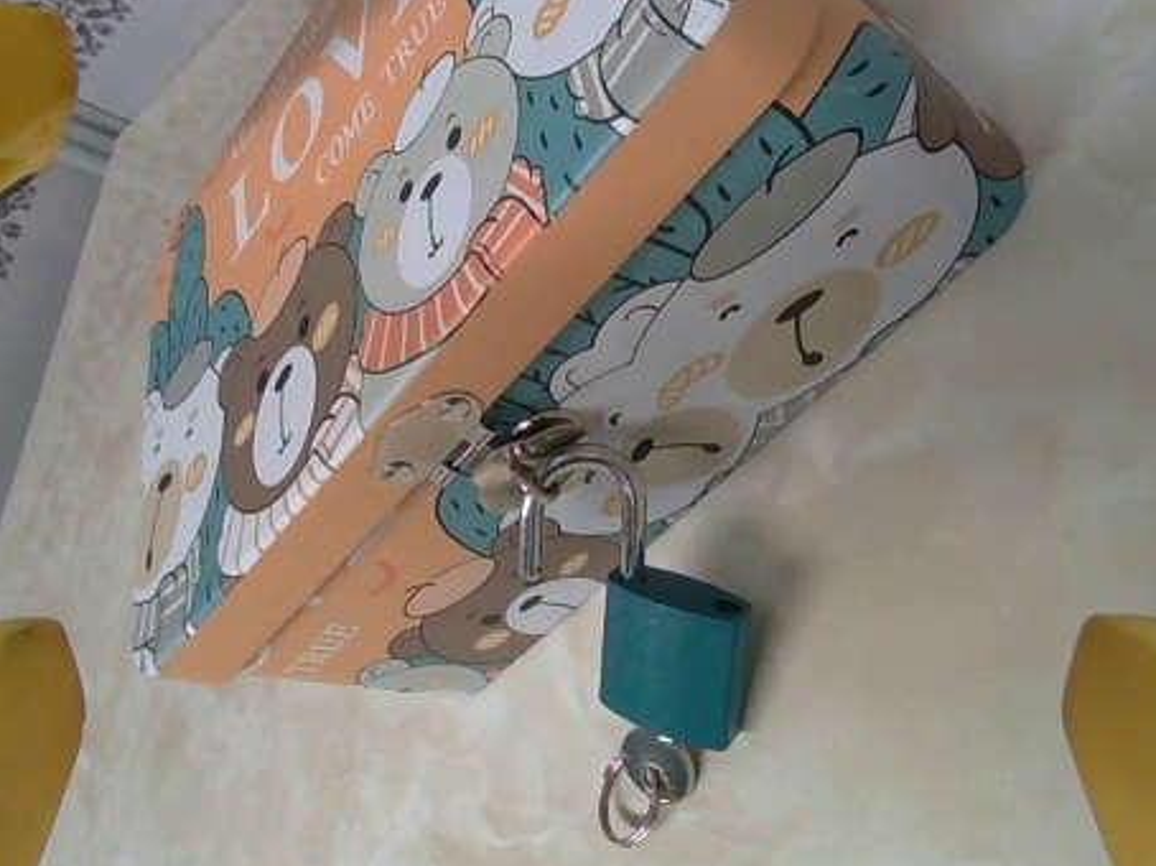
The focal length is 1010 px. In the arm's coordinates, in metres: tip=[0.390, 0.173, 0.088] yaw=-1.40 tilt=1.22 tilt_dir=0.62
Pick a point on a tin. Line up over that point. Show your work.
Tin: pixel (520, 177)
Spot straight below the gripper: (1003, 740)
Offset right in the image ~ -0.013 m
Offset up in the image ~ 0.067 m
Image right, in the arm's axes = (cos(yaw), sin(yaw)) = (cos(-1.40), sin(-1.40)) = (0.170, -0.985)
Image up, in the arm's axes = (-sin(yaw), cos(yaw)) = (0.985, 0.170)
Move = offset right * image right + offset up * image up = -0.013 * (0.170, -0.985) + 0.067 * (0.985, 0.170) = (0.064, 0.024) m
Target = tip + move = (0.390, 0.173) + (0.064, 0.024) = (0.454, 0.197) m
Length of the move = sqrt(0.064**2 + 0.024**2) = 0.068 m
Lined up already (within 0.02 m)? 0.068 >= 0.02, so no
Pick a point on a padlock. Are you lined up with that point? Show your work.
Padlock: pixel (673, 663)
Spot straight below the gripper: (1003, 740)
Offset right in the image ~ -0.043 m
Offset up in the image ~ 0.015 m
Image right, in the arm's axes = (cos(yaw), sin(yaw)) = (cos(-1.40), sin(-1.40)) = (0.170, -0.985)
Image up, in the arm's axes = (-sin(yaw), cos(yaw)) = (0.985, 0.170)
Move = offset right * image right + offset up * image up = -0.043 * (0.170, -0.985) + 0.015 * (0.985, 0.170) = (0.007, 0.045) m
Target = tip + move = (0.390, 0.173) + (0.007, 0.045) = (0.397, 0.218) m
Length of the move = sqrt(0.007**2 + 0.045**2) = 0.046 m
Lined up (within 0.02 m)? 0.046 >= 0.02, so no
